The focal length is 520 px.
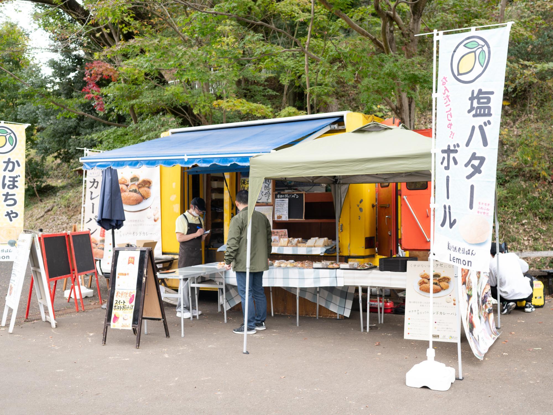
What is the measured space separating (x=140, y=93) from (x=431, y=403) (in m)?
12.3

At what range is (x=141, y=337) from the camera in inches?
257

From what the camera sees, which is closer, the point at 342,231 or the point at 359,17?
the point at 342,231

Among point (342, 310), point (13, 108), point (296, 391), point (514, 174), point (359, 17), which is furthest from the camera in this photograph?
point (13, 108)

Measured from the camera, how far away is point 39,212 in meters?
22.1

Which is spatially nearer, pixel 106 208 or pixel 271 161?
pixel 271 161

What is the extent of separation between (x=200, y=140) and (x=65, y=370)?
4311 millimetres

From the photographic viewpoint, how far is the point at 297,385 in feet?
15.3

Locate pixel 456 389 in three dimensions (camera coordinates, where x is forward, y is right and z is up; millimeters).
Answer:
(4531, 1559, -1578)

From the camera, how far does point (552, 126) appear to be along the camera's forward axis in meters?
15.0

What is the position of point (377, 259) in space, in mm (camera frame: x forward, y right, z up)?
(8203, 1577, -822)

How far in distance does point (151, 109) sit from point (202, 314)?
847 cm

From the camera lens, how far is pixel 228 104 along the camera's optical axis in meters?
12.7

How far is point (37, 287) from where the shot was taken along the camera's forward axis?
7.20m

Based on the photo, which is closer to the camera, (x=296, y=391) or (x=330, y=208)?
(x=296, y=391)

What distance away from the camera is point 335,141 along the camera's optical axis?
20.6 ft

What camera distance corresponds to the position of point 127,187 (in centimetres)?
953

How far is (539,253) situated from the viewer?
10.4 meters

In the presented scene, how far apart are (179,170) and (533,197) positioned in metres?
10.3

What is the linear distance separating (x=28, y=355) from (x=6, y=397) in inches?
54.2

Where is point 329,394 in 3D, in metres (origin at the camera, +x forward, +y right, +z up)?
(4.44, 0.45, -1.59)

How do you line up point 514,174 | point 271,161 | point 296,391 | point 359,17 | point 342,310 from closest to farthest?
1. point 296,391
2. point 271,161
3. point 342,310
4. point 359,17
5. point 514,174

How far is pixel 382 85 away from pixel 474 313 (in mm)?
6140
